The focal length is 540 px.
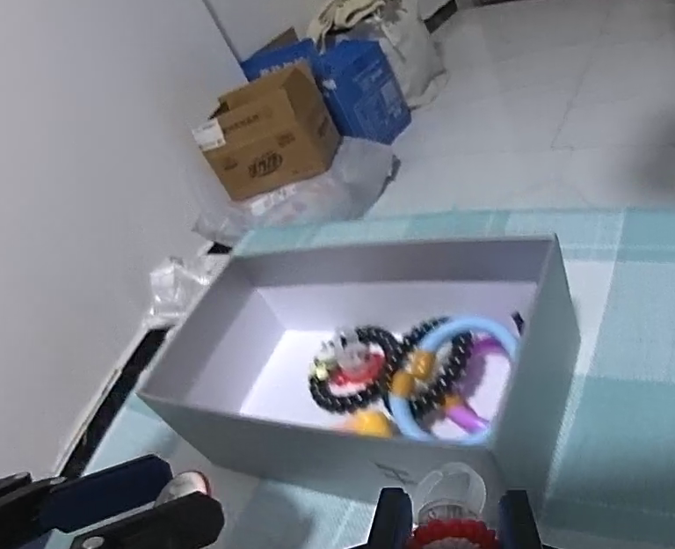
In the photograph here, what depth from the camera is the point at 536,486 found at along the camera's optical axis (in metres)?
0.174

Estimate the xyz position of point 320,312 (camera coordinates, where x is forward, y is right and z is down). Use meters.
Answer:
(0.303, -0.010, 0.021)

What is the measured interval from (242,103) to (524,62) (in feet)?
2.937

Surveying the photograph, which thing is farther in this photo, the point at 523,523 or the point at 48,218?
the point at 48,218

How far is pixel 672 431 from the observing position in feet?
0.563

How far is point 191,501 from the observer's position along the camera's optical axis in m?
0.164

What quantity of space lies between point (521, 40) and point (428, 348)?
6.019 feet

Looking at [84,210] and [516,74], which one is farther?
[516,74]

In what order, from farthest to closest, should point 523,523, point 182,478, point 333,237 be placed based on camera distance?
point 333,237 → point 182,478 → point 523,523

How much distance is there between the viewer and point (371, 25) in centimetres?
138.8

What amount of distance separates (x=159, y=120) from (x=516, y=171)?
2.707ft

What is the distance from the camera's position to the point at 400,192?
125.4 centimetres

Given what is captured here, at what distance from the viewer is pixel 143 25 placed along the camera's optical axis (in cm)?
114.7

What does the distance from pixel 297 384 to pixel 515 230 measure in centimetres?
15.4

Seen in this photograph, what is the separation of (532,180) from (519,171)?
0.057 meters

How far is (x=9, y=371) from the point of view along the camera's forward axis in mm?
943

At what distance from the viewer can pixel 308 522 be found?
0.735 ft

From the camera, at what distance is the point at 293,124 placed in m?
1.142

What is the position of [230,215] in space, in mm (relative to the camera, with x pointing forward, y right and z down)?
(1245, -250, -139)

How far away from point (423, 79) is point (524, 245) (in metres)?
1.515

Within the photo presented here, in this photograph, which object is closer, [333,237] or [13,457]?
[333,237]

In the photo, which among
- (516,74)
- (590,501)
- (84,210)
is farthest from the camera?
(516,74)

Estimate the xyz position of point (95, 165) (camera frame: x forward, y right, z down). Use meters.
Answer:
(1.093, -0.536, -0.250)
